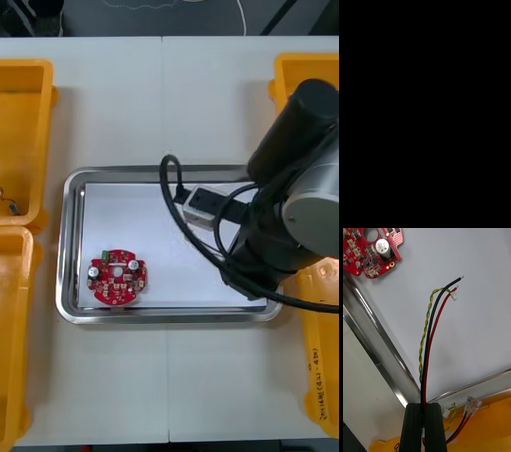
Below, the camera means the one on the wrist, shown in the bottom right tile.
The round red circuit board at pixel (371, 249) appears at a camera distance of 169 millimetres.
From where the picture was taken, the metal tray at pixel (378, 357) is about 184 millimetres away.
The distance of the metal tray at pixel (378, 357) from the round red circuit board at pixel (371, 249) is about 137 millimetres.
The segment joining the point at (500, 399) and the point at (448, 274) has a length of 171 millimetres.
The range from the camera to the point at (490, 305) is 173 millimetres.
